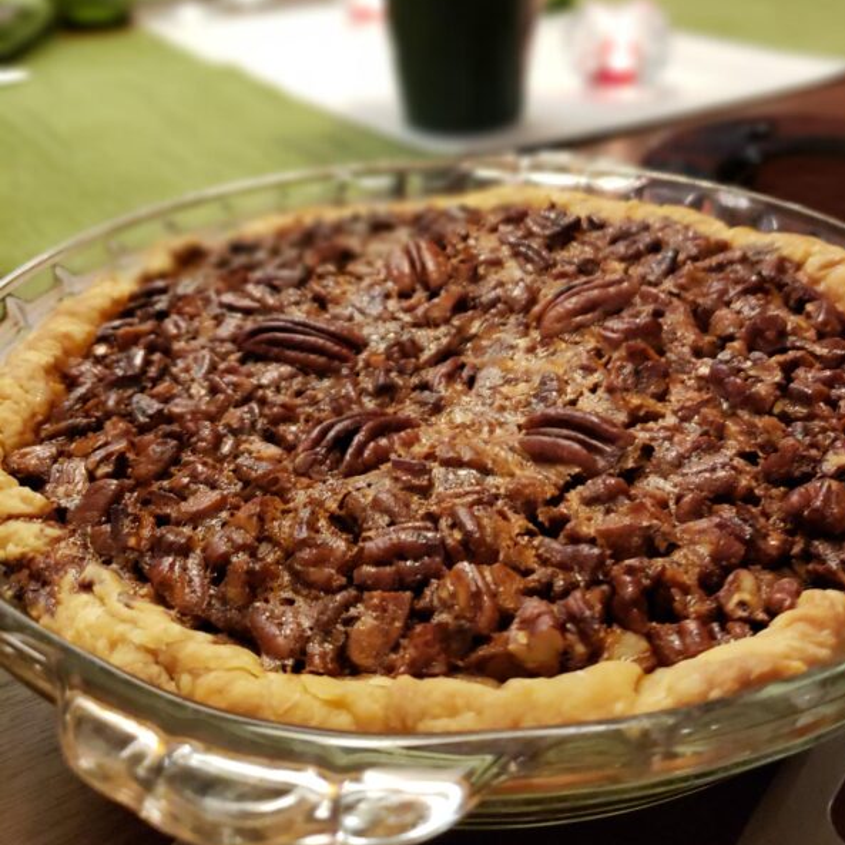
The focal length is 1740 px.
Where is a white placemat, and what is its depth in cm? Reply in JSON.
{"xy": [556, 89], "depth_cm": 128.5}
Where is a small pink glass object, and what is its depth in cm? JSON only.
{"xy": [619, 43], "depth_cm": 127.4}
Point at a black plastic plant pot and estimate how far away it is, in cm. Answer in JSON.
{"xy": [462, 52], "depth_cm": 118.4}
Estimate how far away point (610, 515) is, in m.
0.768
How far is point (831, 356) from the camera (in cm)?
83.3
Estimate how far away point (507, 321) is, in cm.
86.9
